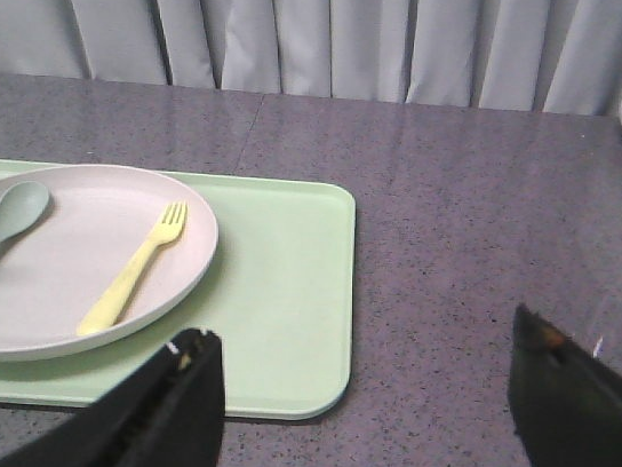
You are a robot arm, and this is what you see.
Does the end effector have to travel left to line up with the plate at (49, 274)? Return a boolean. True
how much further forward from the jaw tips to the fork About 0.240 meters
gripper pushed 0.4 meters where it points... still short of the plate? Return a boolean. False
